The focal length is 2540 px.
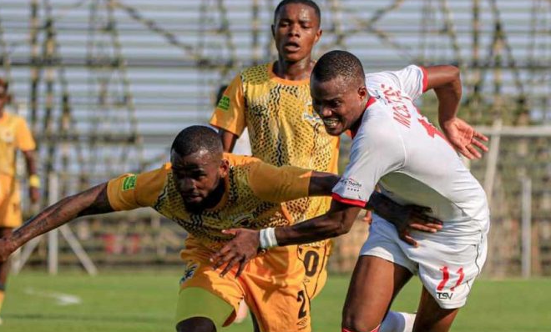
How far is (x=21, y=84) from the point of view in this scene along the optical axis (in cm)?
6201

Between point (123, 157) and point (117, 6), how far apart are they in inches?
332

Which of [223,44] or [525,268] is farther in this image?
[223,44]

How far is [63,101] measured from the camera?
2398 inches

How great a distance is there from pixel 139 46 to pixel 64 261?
46.2ft

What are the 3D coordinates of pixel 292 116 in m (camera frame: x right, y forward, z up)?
(0.11, 16.11, 0.32)

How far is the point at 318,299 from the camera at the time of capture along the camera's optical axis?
33.9 meters

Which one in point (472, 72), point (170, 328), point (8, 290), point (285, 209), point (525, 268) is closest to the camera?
point (285, 209)

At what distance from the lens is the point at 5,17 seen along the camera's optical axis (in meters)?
63.8

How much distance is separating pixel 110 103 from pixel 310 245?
46661mm

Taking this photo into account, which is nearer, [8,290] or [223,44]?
[8,290]

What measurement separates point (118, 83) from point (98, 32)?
1728mm

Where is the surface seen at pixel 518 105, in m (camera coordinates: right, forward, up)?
(5.99, 62.35, 1.49)

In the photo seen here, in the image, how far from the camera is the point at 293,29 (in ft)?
54.3

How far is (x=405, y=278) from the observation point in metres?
15.0

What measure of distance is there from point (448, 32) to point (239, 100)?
4681cm

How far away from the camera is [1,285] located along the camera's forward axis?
26.6m

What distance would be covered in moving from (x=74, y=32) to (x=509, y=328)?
39.1m

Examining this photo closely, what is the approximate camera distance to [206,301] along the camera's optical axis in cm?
1420

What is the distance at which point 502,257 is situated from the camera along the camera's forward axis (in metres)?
46.4

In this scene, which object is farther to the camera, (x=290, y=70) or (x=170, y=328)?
(x=170, y=328)

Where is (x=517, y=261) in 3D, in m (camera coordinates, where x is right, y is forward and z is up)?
(4.52, 47.41, -1.79)

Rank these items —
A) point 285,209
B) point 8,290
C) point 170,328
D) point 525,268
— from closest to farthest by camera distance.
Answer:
point 285,209 → point 170,328 → point 8,290 → point 525,268
